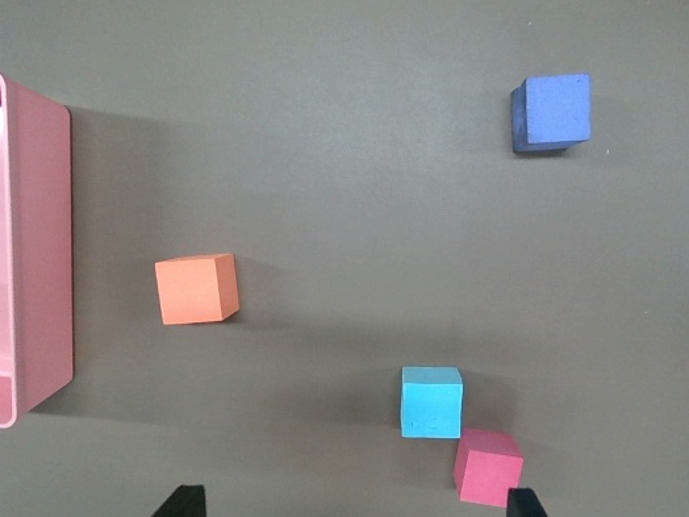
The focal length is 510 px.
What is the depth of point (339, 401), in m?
0.581
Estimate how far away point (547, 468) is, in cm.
59.5
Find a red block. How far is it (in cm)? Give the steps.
Position in the image: (489, 459)
Opposite edges: (483, 502), (493, 432)
Span in pixels = sqrt((493 - 483)^2 + (502 - 432)^2) = 71 px
Real span: about 7.6 cm
Distance = focal length * real span / span in pixels = 510 * 7.6 / 71 = 54.6 cm
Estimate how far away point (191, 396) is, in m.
0.580
